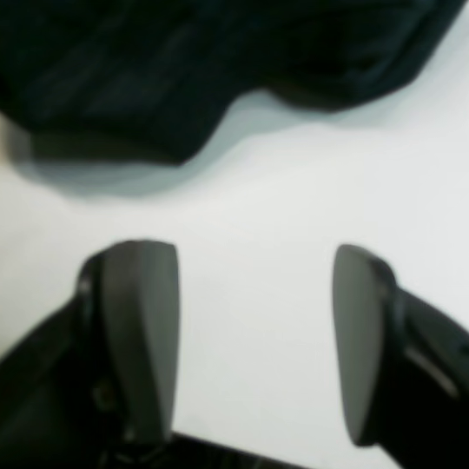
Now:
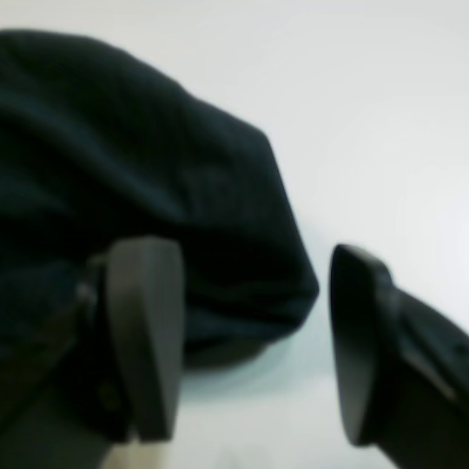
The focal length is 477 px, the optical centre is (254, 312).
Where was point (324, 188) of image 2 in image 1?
out of view
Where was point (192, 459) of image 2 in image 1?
hidden
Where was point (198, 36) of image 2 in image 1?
out of view
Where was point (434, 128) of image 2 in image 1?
out of view
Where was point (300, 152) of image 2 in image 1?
out of view
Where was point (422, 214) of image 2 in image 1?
out of view
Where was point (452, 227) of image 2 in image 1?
out of view
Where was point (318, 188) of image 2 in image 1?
out of view
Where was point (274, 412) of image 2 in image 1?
out of view
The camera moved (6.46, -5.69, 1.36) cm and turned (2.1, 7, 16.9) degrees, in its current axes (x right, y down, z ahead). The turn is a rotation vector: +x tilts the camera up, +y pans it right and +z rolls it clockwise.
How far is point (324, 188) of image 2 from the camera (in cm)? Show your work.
In image 1: out of view, so can't triangulate
Depth by eye ≈ 19.7 cm
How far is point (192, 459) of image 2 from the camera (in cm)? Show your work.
In image 1: hidden, so can't triangulate
Depth by eye ≈ 17.5 cm
